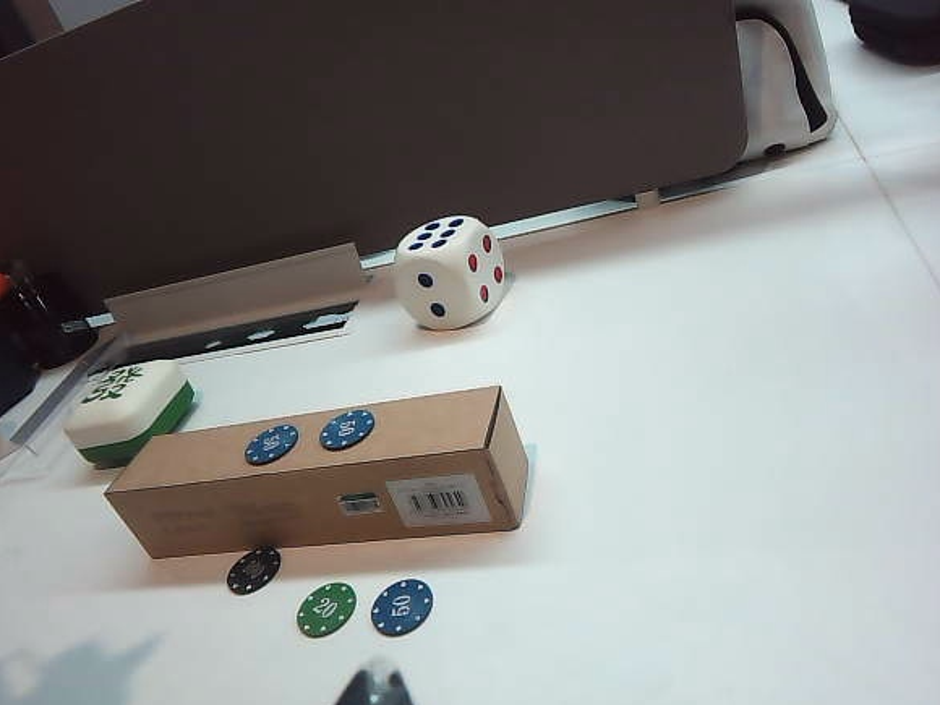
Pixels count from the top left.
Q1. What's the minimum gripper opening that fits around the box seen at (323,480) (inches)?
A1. Somewhere near 3.6 inches.

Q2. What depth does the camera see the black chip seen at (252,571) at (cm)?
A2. It's about 51.1 centimeters away.

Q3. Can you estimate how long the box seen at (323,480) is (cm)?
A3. I make the box seen at (323,480) about 30.1 centimeters.

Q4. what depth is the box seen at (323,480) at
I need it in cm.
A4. Approximately 47.5 centimeters.

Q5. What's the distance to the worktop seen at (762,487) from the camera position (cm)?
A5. Roughly 42.6 centimeters.

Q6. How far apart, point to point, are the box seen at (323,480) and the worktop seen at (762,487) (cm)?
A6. It comes to 26.6 centimeters.

